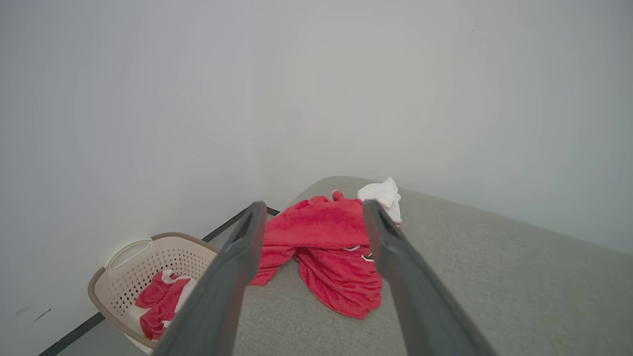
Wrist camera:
(1) Depth reading at the basket near x=148, y=262? Reply in plain English.
Solution: That's 56.3 cm.
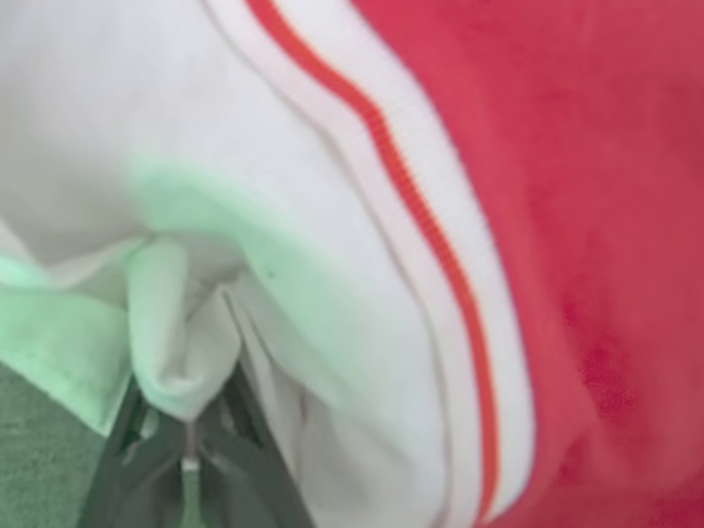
(2) Depth reading at the point at x=23, y=440? Reply in plain English.
Solution: That's 7.6 cm.
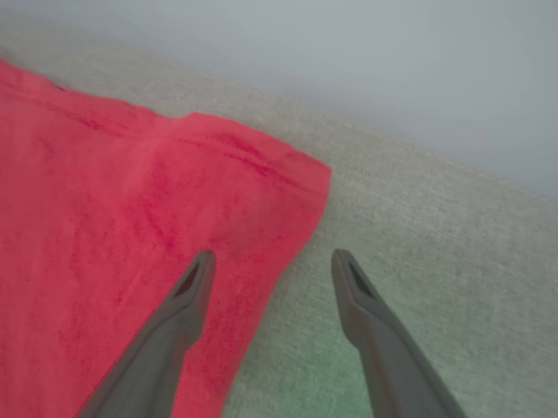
(3) Depth reading at the cushion near x=446, y=232? Reply in plain English.
Solution: That's 15.8 cm.
